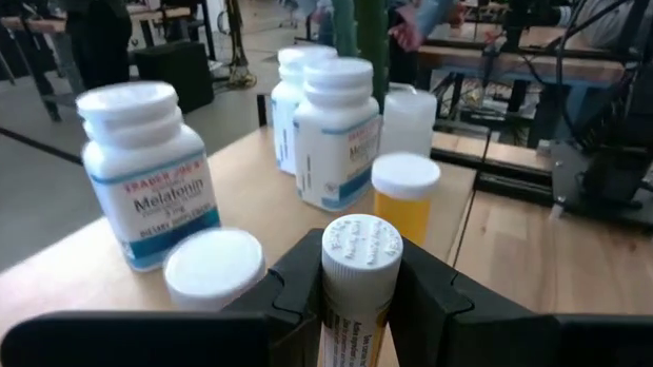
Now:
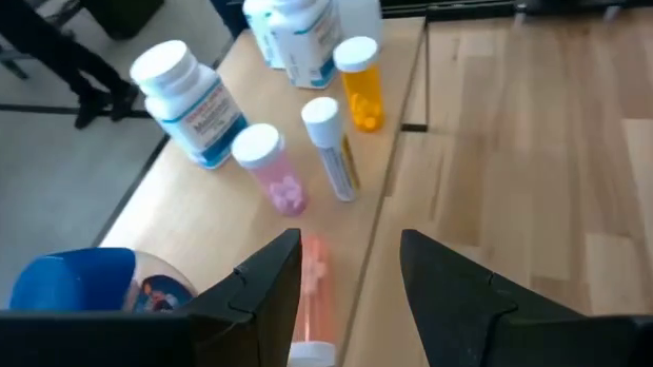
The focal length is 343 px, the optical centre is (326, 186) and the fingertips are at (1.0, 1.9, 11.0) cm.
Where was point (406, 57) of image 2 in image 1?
[452, 207]
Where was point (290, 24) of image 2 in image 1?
[320, 118]
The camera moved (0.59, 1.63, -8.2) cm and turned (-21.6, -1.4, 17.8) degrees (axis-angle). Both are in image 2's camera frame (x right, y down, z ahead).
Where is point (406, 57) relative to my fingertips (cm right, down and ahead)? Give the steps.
Same point in image 1: (452, 207)
Lens distortion: small
Without the rotation = (452, 207) rotated by (21.6, 1.4, -17.8) degrees = (450, 30)
Shift in x = 450 - 406 = 44 px
Pixels from centre = 450 - 326 = 124 px
Depth = (focal length × move right - pixels from centre × move ahead) / shift = (343 × 0.59 - 124 × (-8.2)) / 44 = (202.37 - (-1016.8)) / 44 = 1219.17 / 44 = 27.7 cm
Right of the camera = (x - centre x) × depth / focal length = (406 - 326) × 27.7 / 343 = 6.5 cm
Down from the camera = (y - centre y) × depth / focal length = (57 - 186) × 27.7 / 343 = -10.4 cm
From the fingertips = (right, down, depth) - fingertips = (6.5, -10.4, 27.7) - (1.0, 1.9, 11.0) = (5.5, -12.3, 16.7) cm
Would the fingertips close on that exact spot? no
